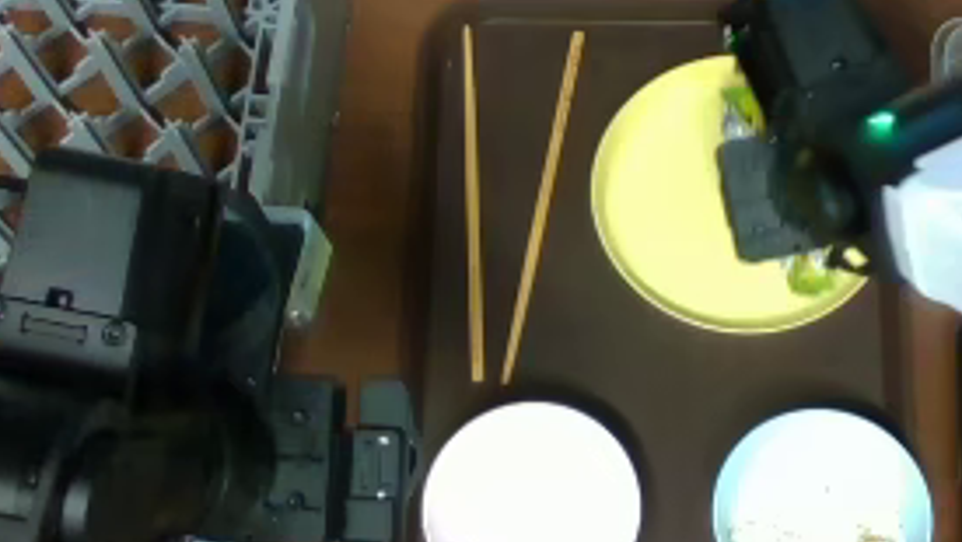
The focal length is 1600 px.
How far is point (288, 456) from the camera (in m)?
0.59
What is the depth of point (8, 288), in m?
0.47
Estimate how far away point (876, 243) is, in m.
0.66
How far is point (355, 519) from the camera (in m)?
0.60
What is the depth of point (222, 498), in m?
0.56
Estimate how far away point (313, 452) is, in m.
0.58
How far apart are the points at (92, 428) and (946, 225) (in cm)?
32.4
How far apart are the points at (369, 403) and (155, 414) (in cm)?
10.8
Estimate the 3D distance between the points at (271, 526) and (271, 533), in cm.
0.3
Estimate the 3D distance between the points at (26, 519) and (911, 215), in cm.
35.1
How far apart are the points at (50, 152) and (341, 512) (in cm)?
18.7
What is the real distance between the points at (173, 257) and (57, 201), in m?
0.04
